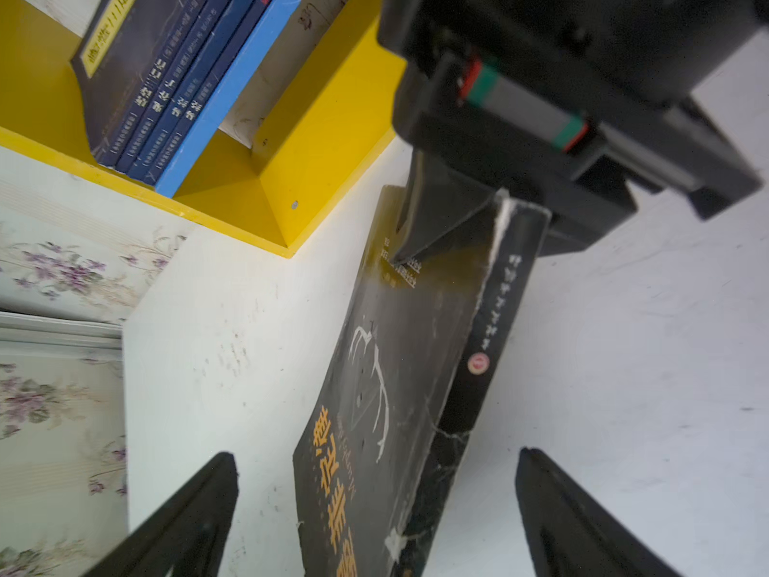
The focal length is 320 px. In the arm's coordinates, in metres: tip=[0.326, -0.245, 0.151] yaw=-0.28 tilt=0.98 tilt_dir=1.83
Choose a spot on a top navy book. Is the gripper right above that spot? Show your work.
Top navy book: pixel (127, 34)
Where the gripper would land: (405, 463)
Gap right in the image ~ -0.175 m
Gap up in the image ~ 0.250 m
Image right, in the arm's axes = (cos(yaw), sin(yaw)) = (cos(-0.28), sin(-0.28)) = (0.961, -0.276)
Image up, in the arm's axes = (-sin(yaw), cos(yaw)) = (0.276, 0.961)
Move = gap right * image right + gap up * image up = -0.175 * (0.961, -0.276) + 0.250 * (0.276, 0.961) = (-0.099, 0.289) m
Target = tip + move = (0.326, -0.245) + (-0.099, 0.289) = (0.227, 0.044) m
Distance to move = sqrt((-0.099)**2 + 0.289**2) = 0.305 m
Lined up (within 0.02 m)? 0.305 >= 0.02, so no
